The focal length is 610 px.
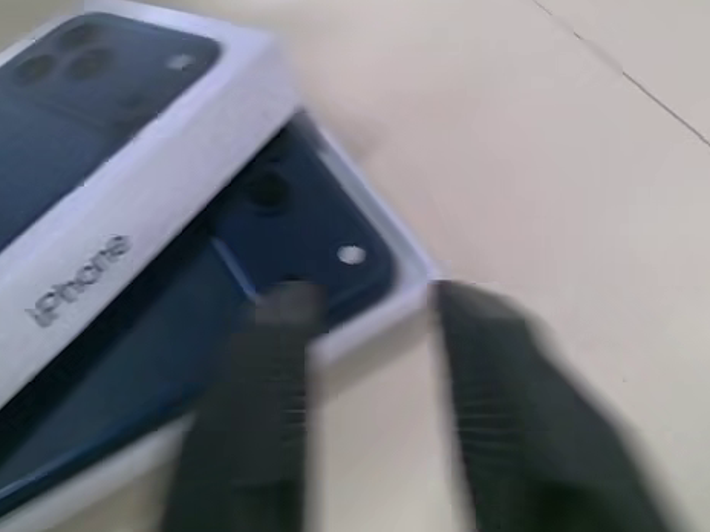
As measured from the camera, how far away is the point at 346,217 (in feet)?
0.563

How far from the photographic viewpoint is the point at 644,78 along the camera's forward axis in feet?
0.797

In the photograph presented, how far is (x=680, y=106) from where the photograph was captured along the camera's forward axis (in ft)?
0.774

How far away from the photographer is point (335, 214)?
0.171 meters

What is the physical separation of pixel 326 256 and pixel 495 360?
0.305 ft

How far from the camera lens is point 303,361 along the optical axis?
3.01 inches

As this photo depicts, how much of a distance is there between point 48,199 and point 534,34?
0.671ft

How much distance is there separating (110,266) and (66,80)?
0.225 ft

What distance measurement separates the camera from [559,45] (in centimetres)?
25.2

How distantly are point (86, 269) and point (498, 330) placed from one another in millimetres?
99

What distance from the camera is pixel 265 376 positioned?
72 mm

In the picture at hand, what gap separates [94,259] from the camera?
13.7 centimetres

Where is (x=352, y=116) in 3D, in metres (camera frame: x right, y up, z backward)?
(-0.001, 0.055, -0.221)

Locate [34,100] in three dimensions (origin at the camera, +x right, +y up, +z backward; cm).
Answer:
(-9.3, 4.8, -16.9)
